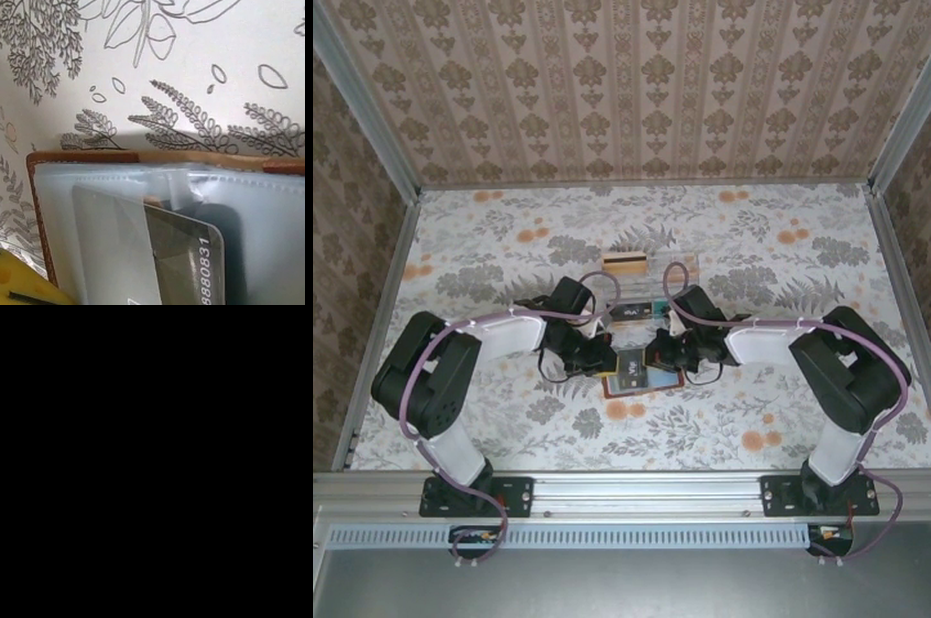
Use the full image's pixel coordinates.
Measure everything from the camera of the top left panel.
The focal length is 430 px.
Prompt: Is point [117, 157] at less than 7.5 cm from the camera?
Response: no

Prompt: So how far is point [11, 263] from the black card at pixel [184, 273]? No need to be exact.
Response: 8 cm

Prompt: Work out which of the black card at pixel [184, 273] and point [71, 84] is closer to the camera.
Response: the black card at pixel [184, 273]

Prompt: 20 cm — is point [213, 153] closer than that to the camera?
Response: yes

